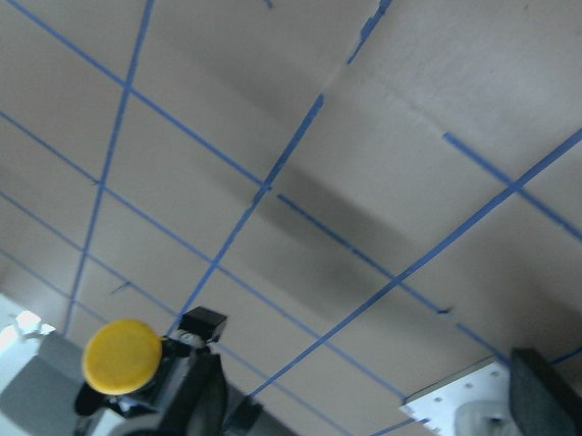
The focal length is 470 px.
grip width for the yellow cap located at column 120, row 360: 2 inches
